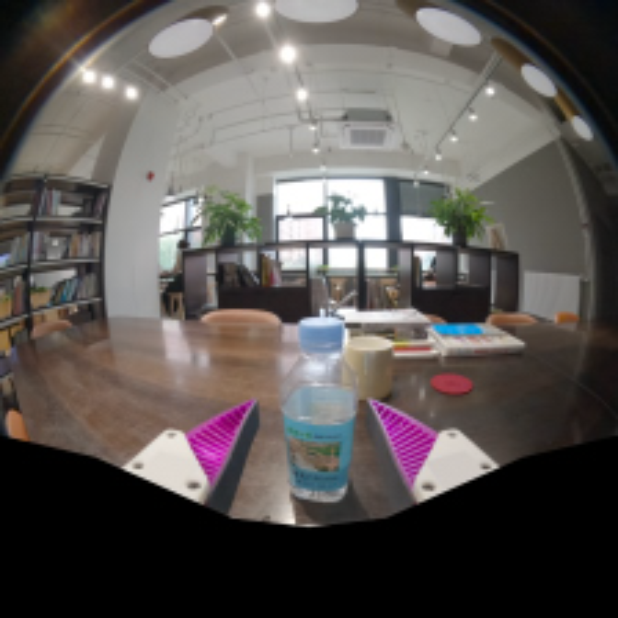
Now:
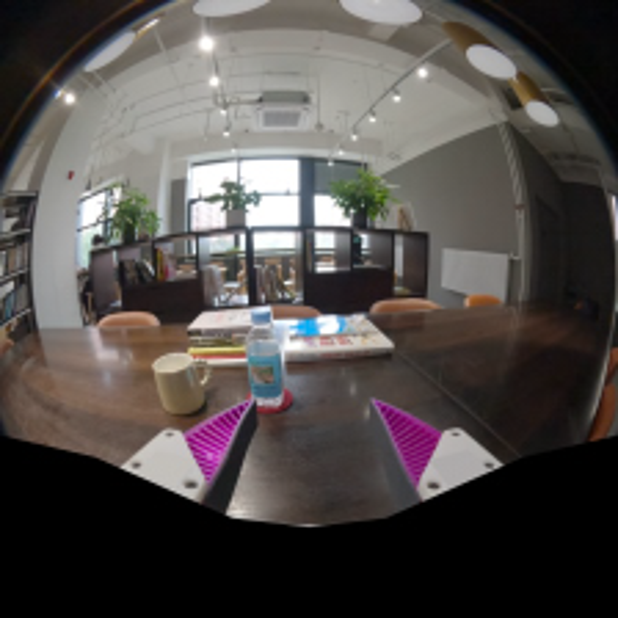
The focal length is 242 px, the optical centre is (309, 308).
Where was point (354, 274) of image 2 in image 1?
[457, 292]
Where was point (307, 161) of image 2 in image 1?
[392, 181]
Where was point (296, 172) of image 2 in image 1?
[382, 192]
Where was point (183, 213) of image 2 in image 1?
[271, 229]
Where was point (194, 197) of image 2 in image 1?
[281, 213]
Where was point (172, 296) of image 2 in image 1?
[277, 302]
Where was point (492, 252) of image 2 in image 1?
[565, 274]
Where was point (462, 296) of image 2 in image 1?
[540, 321]
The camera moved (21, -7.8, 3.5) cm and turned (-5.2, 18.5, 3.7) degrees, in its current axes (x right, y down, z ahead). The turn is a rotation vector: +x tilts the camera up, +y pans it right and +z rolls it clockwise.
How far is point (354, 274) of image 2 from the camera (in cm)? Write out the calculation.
Match in image 1: (457, 292)
Lens distortion: too large to triangulate
Estimated depth: about 178.8 cm
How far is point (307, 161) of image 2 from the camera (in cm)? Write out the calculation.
Match in image 1: (392, 181)
Lens distortion: too large to triangulate
Estimated depth: about 558.4 cm
